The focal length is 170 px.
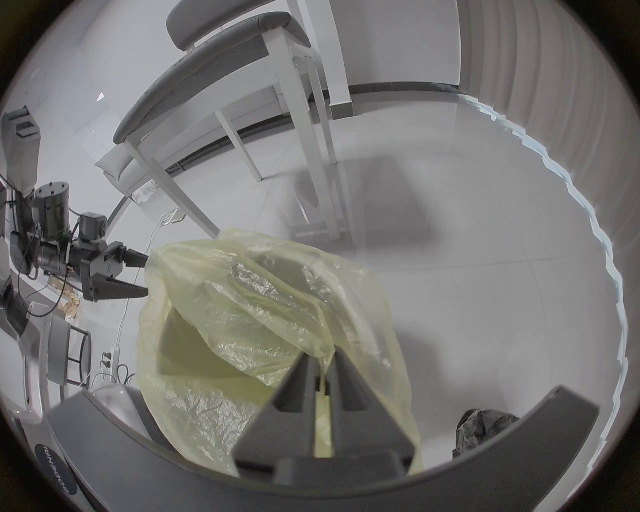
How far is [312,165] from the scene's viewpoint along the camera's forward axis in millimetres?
270

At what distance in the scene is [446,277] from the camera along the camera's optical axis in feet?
1.06

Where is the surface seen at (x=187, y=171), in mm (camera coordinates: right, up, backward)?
(-1185, 757, -1218)

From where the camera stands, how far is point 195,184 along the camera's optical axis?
948 millimetres

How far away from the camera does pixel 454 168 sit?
0.48 metres

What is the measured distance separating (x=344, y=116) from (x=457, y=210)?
91.3 centimetres

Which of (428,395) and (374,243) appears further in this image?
(374,243)

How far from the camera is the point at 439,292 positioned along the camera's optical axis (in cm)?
31.4

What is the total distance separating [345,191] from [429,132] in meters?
0.59

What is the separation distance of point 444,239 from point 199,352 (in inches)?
20.11

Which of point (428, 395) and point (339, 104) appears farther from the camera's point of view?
point (339, 104)

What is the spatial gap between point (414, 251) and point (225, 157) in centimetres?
131.8

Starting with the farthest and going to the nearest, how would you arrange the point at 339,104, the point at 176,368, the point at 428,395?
the point at 339,104 > the point at 428,395 > the point at 176,368

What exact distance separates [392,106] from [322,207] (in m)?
1.18

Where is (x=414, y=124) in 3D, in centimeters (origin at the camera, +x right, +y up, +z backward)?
(49.7, 69.6, -70.1)

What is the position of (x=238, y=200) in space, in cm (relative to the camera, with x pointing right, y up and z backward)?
(-34.5, 23.6, -67.3)

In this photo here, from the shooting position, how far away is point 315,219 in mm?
500

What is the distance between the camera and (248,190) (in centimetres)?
69.2

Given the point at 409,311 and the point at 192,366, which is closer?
the point at 192,366

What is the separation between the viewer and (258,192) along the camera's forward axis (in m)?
0.66

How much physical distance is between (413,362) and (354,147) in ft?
2.54

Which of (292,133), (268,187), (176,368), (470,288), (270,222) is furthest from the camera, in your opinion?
(292,133)

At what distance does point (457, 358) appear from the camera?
9.52 inches
